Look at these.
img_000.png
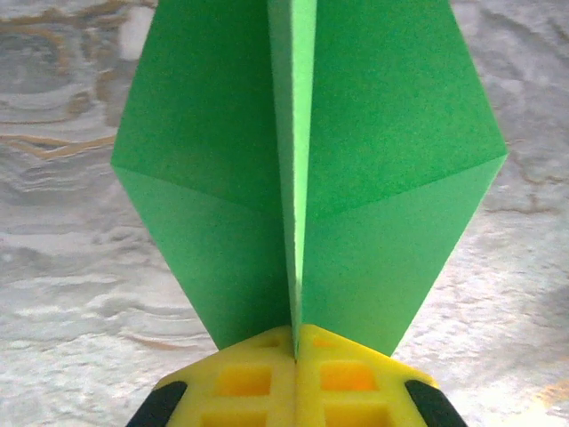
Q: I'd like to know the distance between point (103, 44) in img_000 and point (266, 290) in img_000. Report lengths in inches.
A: 4.0 in.
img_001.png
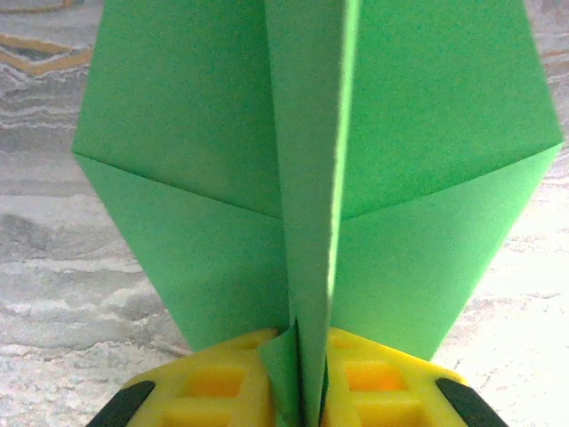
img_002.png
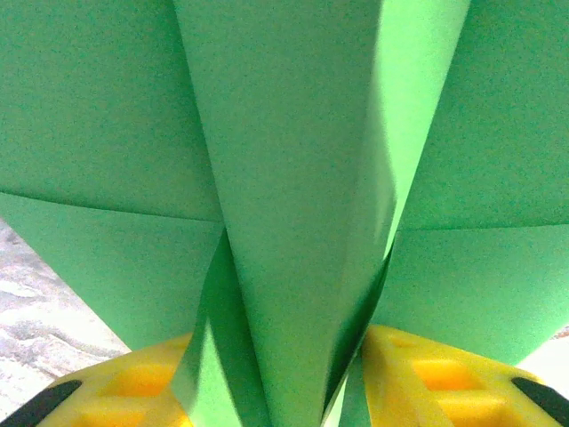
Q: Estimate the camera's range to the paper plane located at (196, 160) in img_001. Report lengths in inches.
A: 3.0 in.
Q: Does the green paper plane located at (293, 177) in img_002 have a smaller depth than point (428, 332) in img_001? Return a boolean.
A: True
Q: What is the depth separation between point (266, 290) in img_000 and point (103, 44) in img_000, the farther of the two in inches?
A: 1.2 in.
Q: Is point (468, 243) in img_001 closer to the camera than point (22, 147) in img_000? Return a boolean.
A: True
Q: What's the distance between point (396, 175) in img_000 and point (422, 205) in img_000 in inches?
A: 0.4 in.
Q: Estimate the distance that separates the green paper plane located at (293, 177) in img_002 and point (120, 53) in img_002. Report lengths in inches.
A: 1.8 in.
